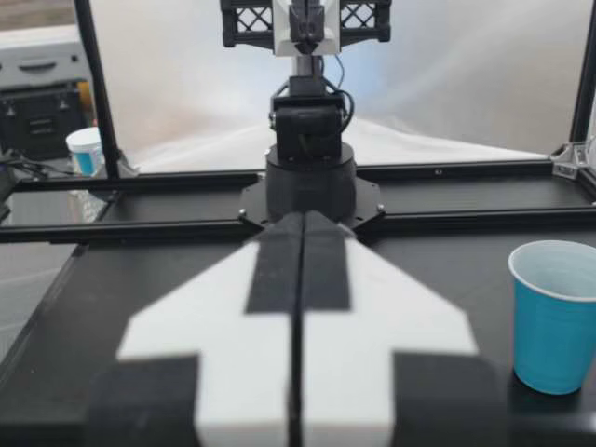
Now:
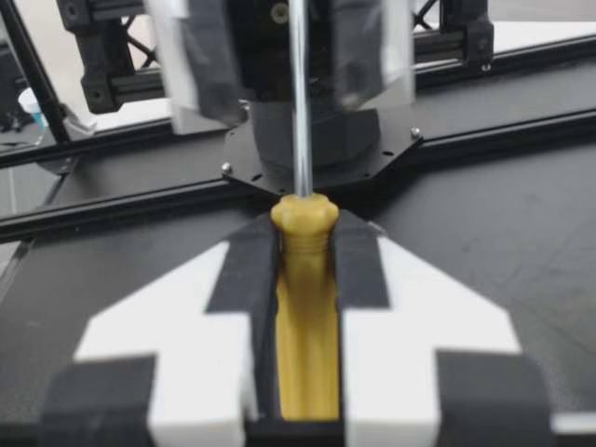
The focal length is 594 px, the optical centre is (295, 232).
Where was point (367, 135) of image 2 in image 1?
[346, 204]
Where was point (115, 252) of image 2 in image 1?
[154, 259]
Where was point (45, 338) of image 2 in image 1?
[104, 306]
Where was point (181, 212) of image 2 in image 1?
[204, 239]
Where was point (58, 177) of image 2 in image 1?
[105, 203]
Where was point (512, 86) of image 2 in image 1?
[456, 187]
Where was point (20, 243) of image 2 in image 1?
[77, 245]
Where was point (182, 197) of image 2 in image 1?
[206, 229]
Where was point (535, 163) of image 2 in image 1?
[460, 240]
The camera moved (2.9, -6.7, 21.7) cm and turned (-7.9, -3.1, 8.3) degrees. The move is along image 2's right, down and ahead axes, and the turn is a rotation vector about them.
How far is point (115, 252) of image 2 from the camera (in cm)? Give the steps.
Same point in image 1: (154, 259)
Lens distortion: small
With the camera's turn undone = (154, 259) rotated by (7.9, 3.1, -8.3) degrees = (187, 195)
Parallax in x = 187 - 115 = 72 px
Pixels from centre = 187 - 295 = -108 px
Depth = (focal length × move right - pixels from centre × move ahead) / parallax = (594 × 2.9 - (-108) × 21.7) / 72 = (1722.6 - (-2343.6)) / 72 = 4066.2 / 72 = 56.5 cm
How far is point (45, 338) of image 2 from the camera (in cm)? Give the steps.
Same point in image 1: (104, 306)
Lens distortion: small
With the camera's turn undone = (104, 306) rotated by (7.9, 3.1, -8.3) degrees = (147, 247)
Parallax in x = 147 - 45 = 102 px
Pixels from centre = 147 - 295 = -148 px
Depth = (focal length × move right - pixels from centre × move ahead) / parallax = (594 × 2.9 - (-148) × 21.7) / 102 = (1722.6 - (-3211.6)) / 102 = 4934.2 / 102 = 48.4 cm
